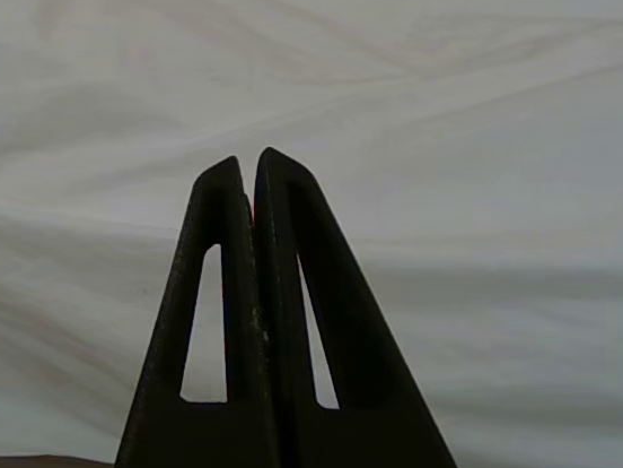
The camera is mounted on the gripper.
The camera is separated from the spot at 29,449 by 505 millimeters.
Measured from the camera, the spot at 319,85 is 387 millimeters away.
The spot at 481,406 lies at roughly 323 millimeters from the camera.
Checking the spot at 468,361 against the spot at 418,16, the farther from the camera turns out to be the spot at 418,16.
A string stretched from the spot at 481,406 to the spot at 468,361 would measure 19 millimeters.
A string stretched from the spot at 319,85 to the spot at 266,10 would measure 76 millimeters.
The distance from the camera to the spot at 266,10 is 431 millimeters.
